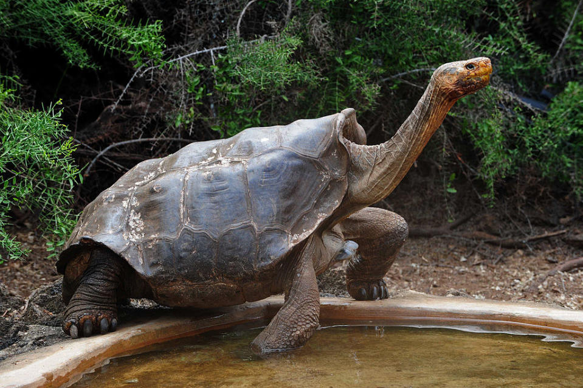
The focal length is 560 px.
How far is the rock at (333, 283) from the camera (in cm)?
467.2
